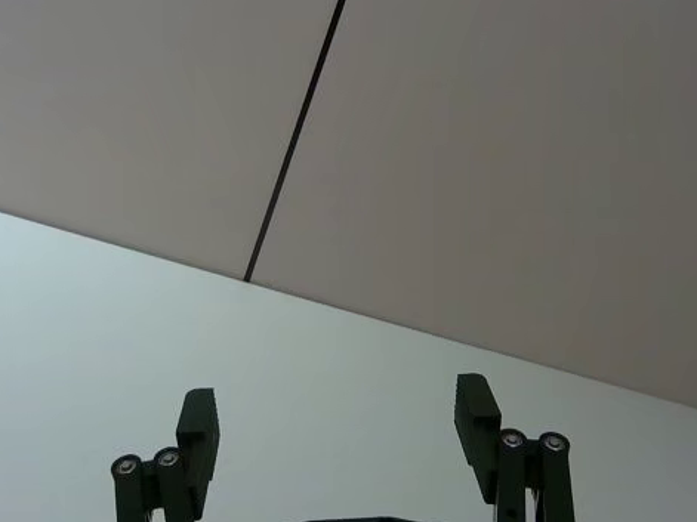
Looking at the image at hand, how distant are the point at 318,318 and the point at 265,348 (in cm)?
5.3

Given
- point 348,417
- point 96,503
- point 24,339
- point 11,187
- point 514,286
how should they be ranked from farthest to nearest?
point 514,286, point 11,187, point 348,417, point 24,339, point 96,503

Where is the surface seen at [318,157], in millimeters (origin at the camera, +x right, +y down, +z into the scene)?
(-18, -63, 352)

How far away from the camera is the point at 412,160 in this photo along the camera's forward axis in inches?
13.92

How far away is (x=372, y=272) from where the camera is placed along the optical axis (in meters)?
0.403

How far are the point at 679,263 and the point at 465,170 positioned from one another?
0.550 feet

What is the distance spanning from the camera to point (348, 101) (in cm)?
33.2

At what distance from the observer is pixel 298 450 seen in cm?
30.1

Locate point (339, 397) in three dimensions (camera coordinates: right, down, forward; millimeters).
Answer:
(-5, 79, 342)

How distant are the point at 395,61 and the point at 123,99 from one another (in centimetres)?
15.8

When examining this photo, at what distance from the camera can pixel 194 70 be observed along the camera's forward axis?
0.320m

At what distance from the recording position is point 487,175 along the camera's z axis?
360 mm

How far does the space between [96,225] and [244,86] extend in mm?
142

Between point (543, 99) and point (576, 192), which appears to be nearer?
point (543, 99)

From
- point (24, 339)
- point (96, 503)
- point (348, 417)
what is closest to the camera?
point (96, 503)

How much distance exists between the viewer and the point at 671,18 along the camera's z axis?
307mm

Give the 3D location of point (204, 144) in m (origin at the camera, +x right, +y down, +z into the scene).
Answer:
(-0.087, -0.071, 0.346)

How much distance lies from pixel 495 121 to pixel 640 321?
198 millimetres

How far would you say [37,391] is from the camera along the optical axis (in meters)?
0.270

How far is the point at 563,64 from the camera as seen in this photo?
32.1 centimetres

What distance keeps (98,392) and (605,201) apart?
31.5 cm

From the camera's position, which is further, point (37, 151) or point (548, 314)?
point (548, 314)

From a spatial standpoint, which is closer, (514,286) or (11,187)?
(11,187)
